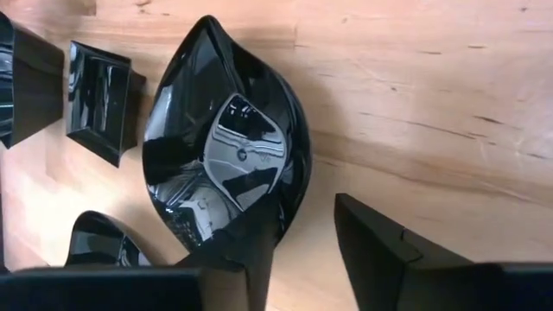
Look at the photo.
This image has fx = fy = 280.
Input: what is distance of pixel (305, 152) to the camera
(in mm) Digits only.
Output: 97
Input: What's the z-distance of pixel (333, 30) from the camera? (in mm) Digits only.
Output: 105
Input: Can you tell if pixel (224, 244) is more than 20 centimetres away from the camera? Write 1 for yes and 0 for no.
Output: 0
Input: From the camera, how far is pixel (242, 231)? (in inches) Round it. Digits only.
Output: 3
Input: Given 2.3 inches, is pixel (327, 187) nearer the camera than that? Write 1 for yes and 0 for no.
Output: 0
